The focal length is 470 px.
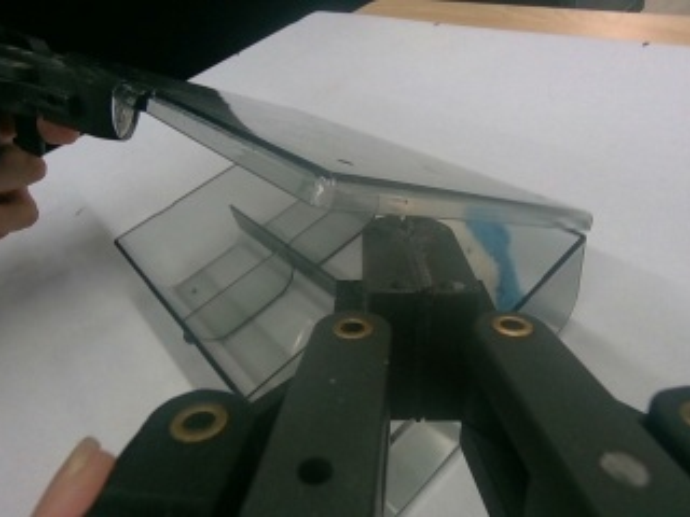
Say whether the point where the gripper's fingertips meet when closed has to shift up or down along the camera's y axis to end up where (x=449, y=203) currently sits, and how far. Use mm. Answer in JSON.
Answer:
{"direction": "up", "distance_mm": 21}

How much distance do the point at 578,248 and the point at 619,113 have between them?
173 mm

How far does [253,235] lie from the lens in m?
0.273

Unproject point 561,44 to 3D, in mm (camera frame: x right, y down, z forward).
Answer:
(173, -171, 363)

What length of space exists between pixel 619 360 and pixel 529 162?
136 mm

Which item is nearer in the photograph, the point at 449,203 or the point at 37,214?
the point at 449,203

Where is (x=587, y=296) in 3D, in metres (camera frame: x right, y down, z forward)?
(0.104, 0.016, 0.194)

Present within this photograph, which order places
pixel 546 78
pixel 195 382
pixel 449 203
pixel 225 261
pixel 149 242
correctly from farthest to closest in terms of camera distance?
pixel 546 78 → pixel 225 261 → pixel 149 242 → pixel 195 382 → pixel 449 203

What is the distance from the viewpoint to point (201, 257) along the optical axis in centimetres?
27.3

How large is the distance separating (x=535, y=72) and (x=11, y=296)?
393mm

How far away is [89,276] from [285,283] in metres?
0.142

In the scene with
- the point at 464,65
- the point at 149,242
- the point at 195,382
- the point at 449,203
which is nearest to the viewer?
the point at 449,203

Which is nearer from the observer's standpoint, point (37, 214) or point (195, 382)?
point (195, 382)

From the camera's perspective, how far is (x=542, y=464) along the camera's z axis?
0.167ft

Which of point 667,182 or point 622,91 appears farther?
point 622,91

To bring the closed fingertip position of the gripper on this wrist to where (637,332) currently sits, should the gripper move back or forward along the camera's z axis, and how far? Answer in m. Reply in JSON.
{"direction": "forward", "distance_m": 0.065}

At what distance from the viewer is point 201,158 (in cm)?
38.4

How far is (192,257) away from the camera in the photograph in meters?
0.268

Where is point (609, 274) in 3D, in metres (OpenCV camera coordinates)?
(0.116, 0.007, 0.199)

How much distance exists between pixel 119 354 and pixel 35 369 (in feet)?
0.163

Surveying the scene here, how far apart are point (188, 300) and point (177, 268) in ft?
0.065

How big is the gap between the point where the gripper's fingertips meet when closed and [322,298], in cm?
12.5

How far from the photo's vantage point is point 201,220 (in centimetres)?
26.3

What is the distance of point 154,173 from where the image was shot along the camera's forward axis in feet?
1.260

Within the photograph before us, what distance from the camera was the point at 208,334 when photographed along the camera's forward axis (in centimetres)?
23.7

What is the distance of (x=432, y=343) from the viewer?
81 mm

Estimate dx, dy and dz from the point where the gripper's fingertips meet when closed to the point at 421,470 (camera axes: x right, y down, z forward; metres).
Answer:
(0.012, 0.068, 0.050)
